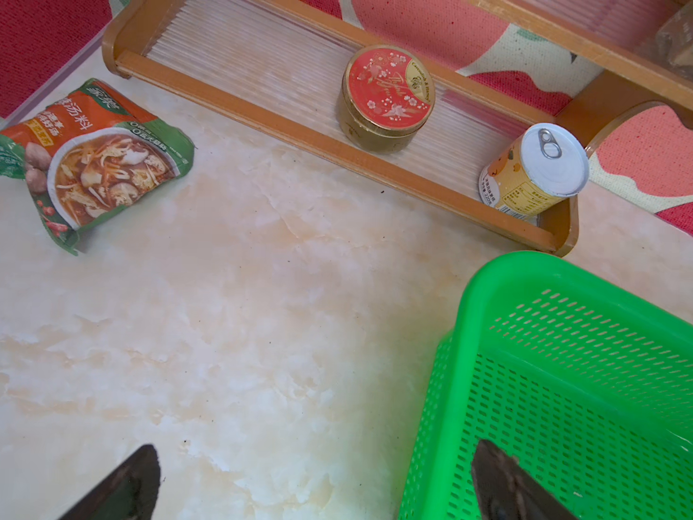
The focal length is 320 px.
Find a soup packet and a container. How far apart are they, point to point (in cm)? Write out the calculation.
Soup packet: at (95, 152), depth: about 27.0 cm
Container: at (384, 105), depth: about 32.0 cm
Offset in the image plane: about 26.6 cm
Depth offset = 32.0 - 27.0 = 5.0 cm
Straight-line distance = sqrt(offset in the image plane^2 + depth offset^2) = sqrt(26.6^2 + 5.0^2) = 27.1 cm
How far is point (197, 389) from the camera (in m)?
0.244
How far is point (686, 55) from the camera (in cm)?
22.3
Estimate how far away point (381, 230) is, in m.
0.323
